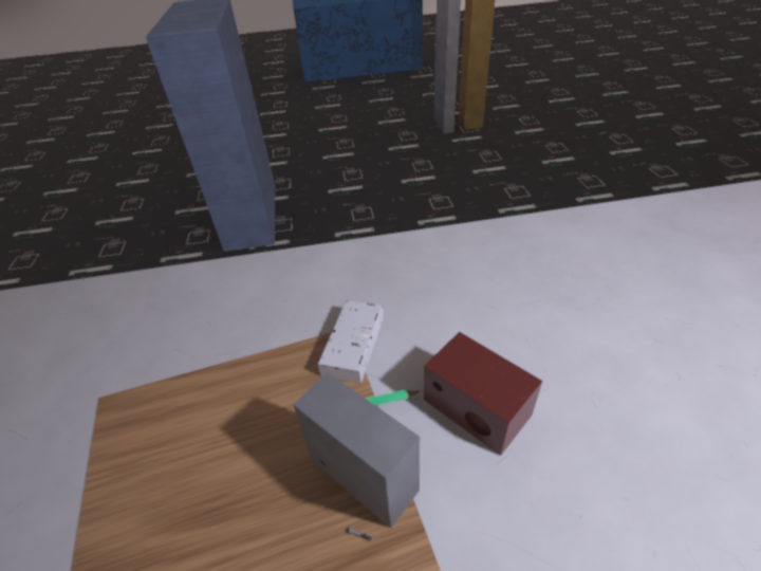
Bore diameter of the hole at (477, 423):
2.6 centimetres
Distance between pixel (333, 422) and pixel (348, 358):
12.2 centimetres
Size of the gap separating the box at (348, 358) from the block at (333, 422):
5.0 centimetres
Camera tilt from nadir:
48 degrees
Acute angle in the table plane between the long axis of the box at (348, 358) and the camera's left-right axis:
76 degrees
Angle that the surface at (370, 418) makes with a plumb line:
90 degrees
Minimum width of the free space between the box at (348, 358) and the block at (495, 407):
6.2 centimetres
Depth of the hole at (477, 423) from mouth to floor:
0.5 centimetres
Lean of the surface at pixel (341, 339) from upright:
90 degrees
